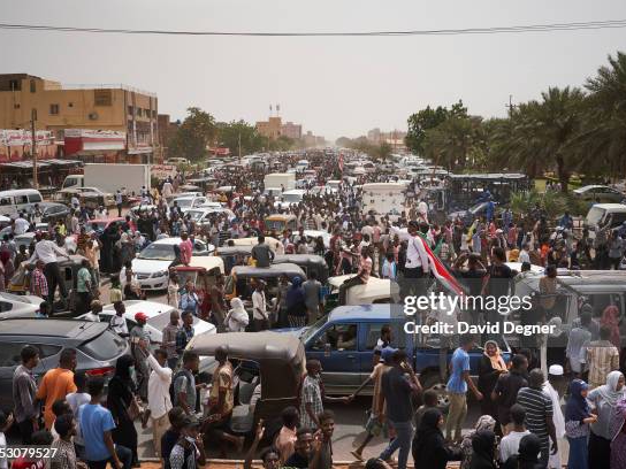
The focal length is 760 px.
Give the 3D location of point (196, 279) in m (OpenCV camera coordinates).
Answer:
(-2.52, 0.98, 16.44)

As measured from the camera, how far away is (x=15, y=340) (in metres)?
9.96

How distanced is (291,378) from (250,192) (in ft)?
131

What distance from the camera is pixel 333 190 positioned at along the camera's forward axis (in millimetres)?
44642

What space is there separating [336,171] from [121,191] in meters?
35.4

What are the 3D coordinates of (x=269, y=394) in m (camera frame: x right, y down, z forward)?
(-0.51, 1.89, 8.99)

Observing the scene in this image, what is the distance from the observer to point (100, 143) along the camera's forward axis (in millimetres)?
65655

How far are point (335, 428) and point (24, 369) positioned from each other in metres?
4.08

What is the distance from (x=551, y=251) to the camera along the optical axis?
19.6m

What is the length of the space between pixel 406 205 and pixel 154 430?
3355 centimetres

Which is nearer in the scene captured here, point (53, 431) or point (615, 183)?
point (53, 431)

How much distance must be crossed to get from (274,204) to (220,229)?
30.6ft

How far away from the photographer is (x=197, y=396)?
30.3ft

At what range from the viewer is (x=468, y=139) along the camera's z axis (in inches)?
2822

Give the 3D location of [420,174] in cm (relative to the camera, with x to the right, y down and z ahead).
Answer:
(806, -453, 5683)

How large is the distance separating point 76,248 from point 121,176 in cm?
2766

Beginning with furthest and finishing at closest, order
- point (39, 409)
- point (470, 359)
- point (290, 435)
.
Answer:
point (470, 359) → point (39, 409) → point (290, 435)

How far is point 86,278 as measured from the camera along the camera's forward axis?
16.3m

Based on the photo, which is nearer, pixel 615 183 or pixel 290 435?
pixel 290 435

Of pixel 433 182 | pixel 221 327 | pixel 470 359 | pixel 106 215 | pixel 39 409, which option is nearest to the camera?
pixel 39 409

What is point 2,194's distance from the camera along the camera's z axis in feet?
114

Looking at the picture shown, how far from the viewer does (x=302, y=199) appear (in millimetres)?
38485

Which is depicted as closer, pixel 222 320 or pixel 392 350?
pixel 392 350
